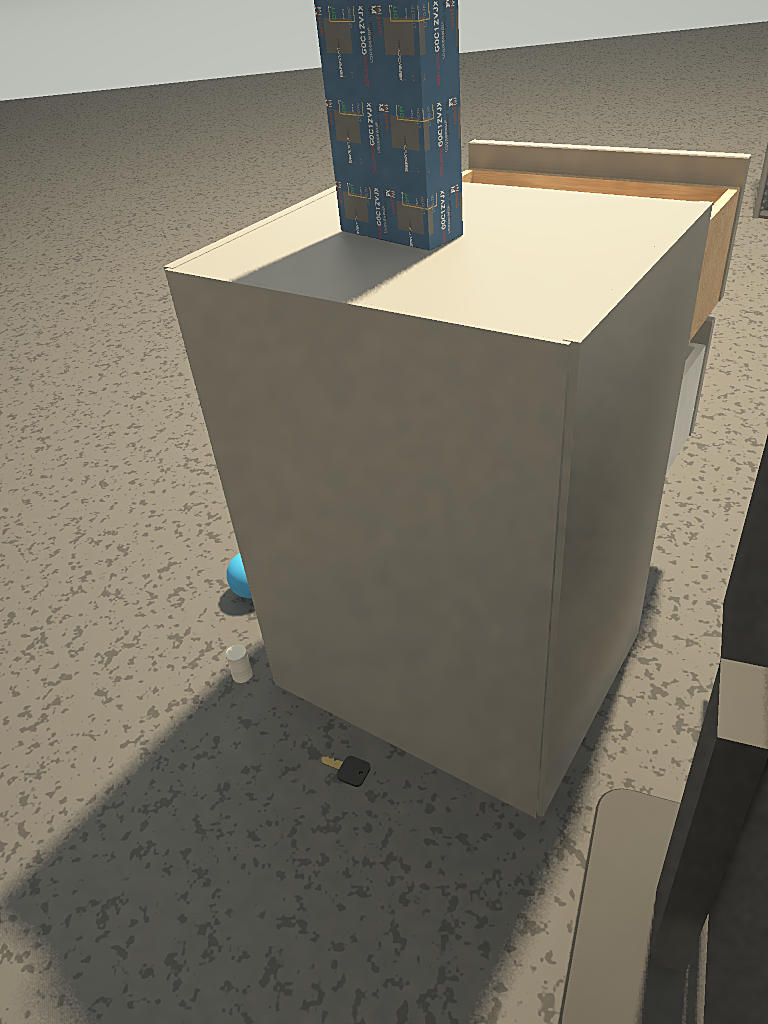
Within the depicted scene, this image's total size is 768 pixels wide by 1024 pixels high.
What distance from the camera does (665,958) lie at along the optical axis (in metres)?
0.54

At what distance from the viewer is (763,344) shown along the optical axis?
51.14 inches

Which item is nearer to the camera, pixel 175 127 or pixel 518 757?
pixel 518 757

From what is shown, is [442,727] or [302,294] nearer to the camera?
[302,294]

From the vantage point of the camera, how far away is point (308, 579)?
0.65m

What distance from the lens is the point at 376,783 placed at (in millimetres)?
698

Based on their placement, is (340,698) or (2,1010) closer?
(2,1010)

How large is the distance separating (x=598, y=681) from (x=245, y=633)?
39.2 centimetres

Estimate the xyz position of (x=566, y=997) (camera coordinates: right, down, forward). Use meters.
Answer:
(0.130, 0.346, 0.539)

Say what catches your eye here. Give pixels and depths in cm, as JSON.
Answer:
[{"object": "cylinder", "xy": [239, 663], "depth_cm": 78.8}]

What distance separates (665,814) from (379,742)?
0.26 metres

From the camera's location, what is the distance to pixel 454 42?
457 mm

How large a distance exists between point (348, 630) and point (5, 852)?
14.43 inches

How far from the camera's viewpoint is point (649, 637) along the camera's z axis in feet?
2.65

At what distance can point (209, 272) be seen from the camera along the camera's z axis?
20.29 inches

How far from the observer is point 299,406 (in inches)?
20.82

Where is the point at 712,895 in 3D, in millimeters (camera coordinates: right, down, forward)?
(206, 240, 474)

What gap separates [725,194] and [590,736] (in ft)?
1.66
